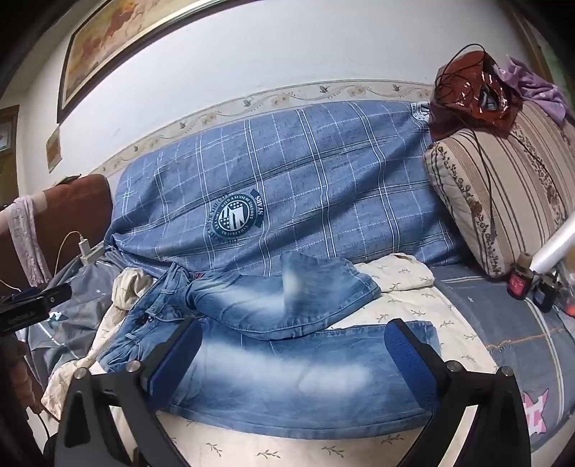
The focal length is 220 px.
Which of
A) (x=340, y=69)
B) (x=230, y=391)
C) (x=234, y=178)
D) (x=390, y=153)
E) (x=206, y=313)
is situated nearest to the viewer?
(x=230, y=391)

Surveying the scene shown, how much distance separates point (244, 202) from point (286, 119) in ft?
0.85

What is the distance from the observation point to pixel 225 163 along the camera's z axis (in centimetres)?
54.4

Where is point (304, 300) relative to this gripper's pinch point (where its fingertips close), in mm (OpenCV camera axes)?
(20, 42, 232)

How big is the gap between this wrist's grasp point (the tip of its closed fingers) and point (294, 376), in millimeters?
183

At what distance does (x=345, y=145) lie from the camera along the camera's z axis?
19.47 inches

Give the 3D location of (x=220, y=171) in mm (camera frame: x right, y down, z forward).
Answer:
(-195, -222, 548)

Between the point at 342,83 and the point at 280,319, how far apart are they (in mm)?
833

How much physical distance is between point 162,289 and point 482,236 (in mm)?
726

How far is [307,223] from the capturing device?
50.2 centimetres

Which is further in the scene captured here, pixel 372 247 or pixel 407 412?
pixel 372 247

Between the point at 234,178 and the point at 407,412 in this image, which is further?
the point at 234,178

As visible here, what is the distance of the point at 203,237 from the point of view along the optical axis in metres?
0.53

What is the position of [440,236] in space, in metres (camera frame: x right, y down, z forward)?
(0.367, -0.041, 0.456)

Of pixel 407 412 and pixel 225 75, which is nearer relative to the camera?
pixel 407 412

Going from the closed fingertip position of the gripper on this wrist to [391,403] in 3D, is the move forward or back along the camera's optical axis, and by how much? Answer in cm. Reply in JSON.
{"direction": "forward", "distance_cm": 5.8}

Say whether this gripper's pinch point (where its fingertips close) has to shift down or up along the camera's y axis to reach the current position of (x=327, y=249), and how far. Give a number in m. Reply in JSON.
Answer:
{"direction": "up", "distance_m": 0.044}

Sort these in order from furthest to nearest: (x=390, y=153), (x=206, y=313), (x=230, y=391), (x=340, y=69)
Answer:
(x=340, y=69) > (x=390, y=153) > (x=206, y=313) > (x=230, y=391)

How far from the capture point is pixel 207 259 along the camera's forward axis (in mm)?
560

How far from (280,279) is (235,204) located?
229 millimetres

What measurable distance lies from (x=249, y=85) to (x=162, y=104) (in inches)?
16.66

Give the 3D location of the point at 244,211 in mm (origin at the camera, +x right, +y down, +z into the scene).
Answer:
(-120, -105, 536)

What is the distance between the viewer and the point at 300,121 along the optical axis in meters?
0.52

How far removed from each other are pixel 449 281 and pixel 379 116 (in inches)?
17.48

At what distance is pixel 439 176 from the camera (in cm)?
35.0

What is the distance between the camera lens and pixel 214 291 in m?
0.42

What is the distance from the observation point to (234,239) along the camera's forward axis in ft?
1.79
